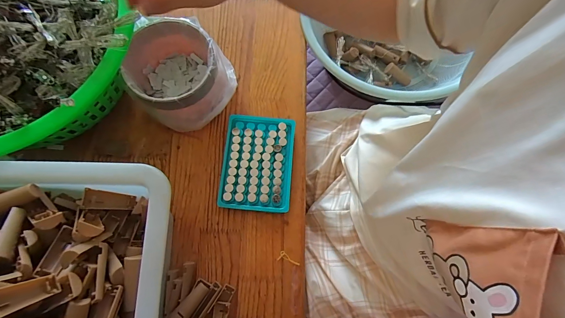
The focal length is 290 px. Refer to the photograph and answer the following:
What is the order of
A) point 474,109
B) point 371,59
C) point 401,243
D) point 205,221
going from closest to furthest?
point 474,109 → point 401,243 → point 205,221 → point 371,59

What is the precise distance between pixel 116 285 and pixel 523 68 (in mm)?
371

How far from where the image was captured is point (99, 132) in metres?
0.410

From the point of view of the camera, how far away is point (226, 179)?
0.389 m

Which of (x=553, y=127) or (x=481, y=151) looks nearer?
(x=553, y=127)

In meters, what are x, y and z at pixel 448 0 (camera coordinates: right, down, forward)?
(0.156, -0.149, 0.276)

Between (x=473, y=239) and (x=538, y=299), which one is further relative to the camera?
(x=473, y=239)

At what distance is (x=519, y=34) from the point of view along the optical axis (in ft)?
0.739

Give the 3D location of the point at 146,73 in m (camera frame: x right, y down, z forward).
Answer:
(-0.196, -0.122, 0.419)

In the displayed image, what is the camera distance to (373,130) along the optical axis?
1.379ft

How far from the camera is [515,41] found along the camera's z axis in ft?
0.748

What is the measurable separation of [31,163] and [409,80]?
565 mm

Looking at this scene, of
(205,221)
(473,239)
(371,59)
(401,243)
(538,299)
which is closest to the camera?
(538,299)

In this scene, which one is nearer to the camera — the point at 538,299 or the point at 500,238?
the point at 538,299

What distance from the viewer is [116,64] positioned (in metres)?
0.324

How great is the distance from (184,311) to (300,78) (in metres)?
0.355

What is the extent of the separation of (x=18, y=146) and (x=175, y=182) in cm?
16.7

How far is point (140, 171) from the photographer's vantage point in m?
0.278

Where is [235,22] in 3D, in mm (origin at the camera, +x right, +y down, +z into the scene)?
(-76, -220, 470)

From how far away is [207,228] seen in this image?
38.4 cm

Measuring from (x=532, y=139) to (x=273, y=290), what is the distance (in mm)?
307

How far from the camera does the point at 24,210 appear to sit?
26.8cm

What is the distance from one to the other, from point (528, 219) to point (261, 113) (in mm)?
328
